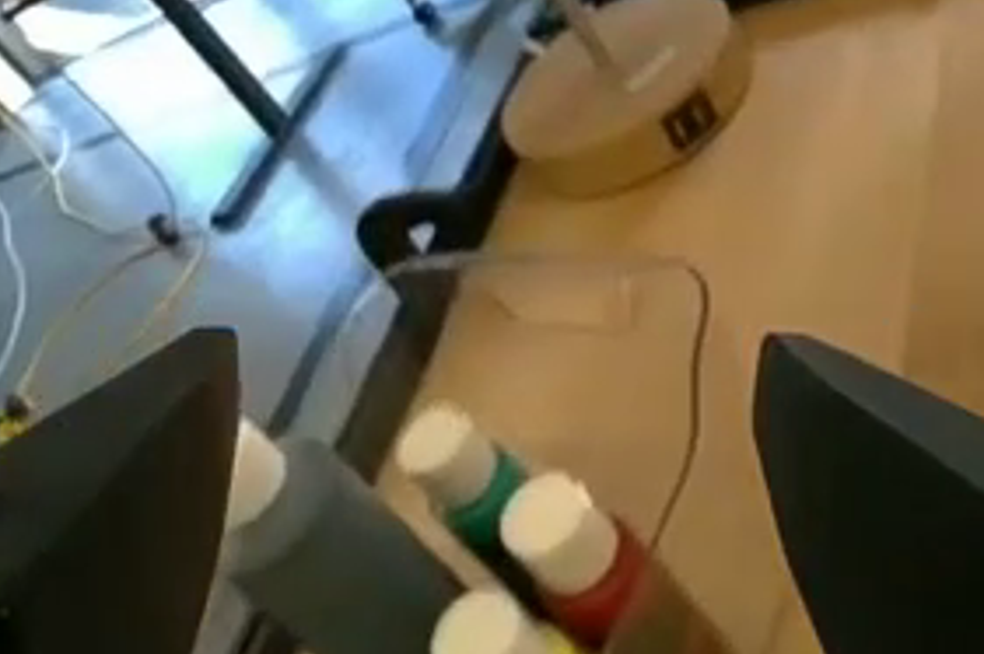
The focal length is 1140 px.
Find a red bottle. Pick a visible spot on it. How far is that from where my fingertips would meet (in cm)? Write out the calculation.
Where the fingertips would meet: at (493, 380), depth ~ 11.0 cm
Red bottle: at (614, 596), depth ~ 32.1 cm
Ahead = object depth - fingertip depth = 32.1 - 11.0 = 21.1 cm
Right of the fingertips ~ 5.4 cm
Down from the fingertips ~ 9.8 cm
Distance = sqrt(ahead**2 + right**2 + down**2) = sqrt(21.1**2 + 5.4**2 + 9.8**2) = 23.9 cm
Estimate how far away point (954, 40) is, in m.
0.527
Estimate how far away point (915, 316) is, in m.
0.423
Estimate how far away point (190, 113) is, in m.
3.783
